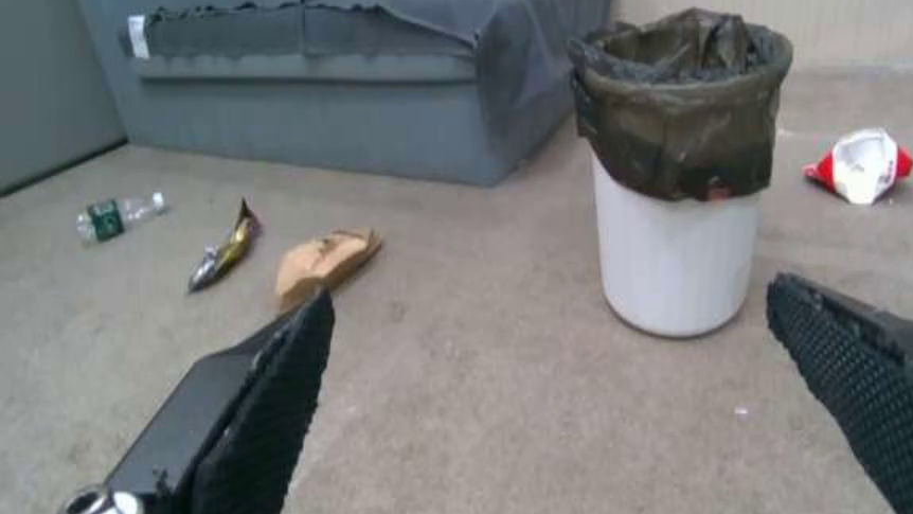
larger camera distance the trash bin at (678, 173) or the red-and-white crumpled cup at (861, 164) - the red-and-white crumpled cup
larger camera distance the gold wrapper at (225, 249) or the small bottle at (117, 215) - the small bottle
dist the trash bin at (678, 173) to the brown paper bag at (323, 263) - 54.7 centimeters
